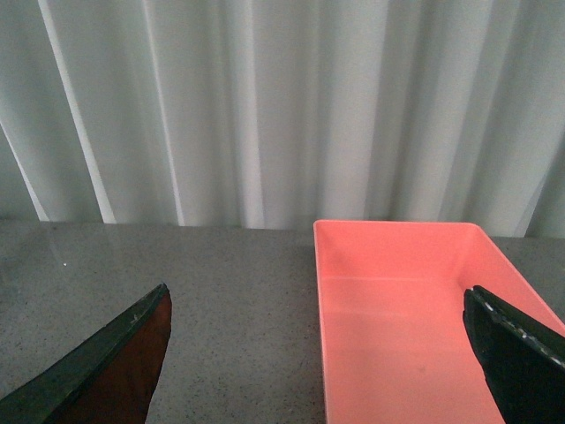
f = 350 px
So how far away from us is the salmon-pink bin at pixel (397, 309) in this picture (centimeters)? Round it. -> Estimated at 51 cm.
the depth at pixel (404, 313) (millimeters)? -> The camera is 500 mm from pixel (404, 313).
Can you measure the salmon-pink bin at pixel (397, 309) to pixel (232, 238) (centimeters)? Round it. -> Roughly 33 cm.
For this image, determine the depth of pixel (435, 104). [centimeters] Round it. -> I'd say 57 cm.
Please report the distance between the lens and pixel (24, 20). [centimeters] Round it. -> Maybe 56 cm.
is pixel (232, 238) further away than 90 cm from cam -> no
